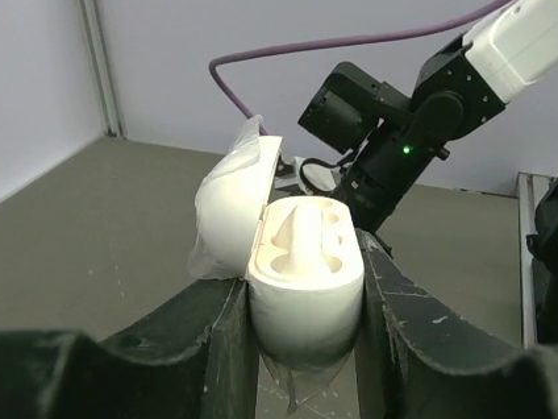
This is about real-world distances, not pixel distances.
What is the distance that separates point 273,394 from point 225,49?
1.850ft

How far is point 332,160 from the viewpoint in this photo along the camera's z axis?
85.6 cm

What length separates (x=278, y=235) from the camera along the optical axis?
0.115 m

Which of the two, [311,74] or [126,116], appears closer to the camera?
[311,74]

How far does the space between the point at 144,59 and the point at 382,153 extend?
1.963 feet

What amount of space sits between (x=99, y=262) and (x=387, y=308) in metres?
0.593

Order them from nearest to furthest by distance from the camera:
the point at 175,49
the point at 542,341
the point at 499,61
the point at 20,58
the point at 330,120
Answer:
1. the point at 499,61
2. the point at 330,120
3. the point at 542,341
4. the point at 20,58
5. the point at 175,49

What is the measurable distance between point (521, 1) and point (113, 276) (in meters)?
0.502

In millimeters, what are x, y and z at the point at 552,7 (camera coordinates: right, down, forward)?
(193, -143, 344)

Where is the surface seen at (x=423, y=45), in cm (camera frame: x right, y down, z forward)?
(20.4, -23.2, 70.7)

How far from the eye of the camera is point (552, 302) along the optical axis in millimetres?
481

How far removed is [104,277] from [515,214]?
0.532 meters

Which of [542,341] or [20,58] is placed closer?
[542,341]

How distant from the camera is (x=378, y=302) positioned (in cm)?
9.5

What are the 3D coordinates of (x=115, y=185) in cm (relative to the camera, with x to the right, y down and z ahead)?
(-24.7, -3.8, 78.9)

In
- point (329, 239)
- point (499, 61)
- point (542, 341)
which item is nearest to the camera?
point (329, 239)

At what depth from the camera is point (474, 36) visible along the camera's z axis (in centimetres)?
38.6

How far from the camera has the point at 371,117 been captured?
1.431 feet

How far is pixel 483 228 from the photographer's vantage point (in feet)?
2.151

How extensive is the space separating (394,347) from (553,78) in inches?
28.68

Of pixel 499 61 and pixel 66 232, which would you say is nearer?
pixel 499 61

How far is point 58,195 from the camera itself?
0.769 meters

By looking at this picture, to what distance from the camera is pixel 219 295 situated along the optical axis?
0.099 metres
